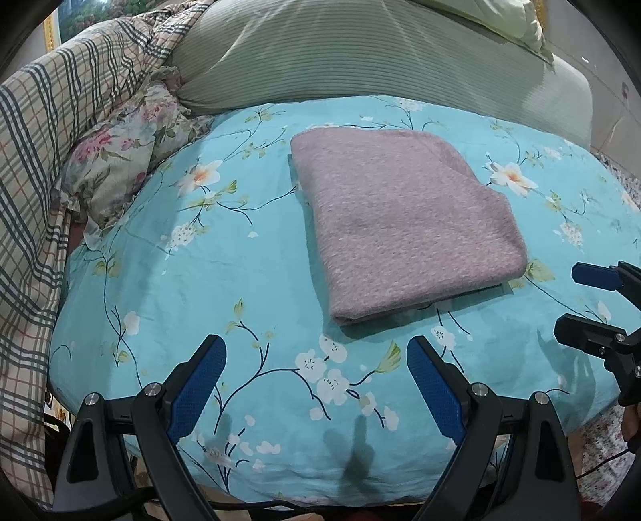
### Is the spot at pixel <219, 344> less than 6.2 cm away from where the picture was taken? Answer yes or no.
no

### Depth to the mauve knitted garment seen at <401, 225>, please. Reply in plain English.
Along the camera's viewing axis, the mauve knitted garment seen at <401, 225> is 22.8 cm out.

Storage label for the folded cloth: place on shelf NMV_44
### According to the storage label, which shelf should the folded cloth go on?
The folded cloth should go on shelf NMV_44.

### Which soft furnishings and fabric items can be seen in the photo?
Pillows, a folded cloth and a plaid fabric

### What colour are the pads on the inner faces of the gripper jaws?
Dark blue

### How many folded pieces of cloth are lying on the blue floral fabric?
One

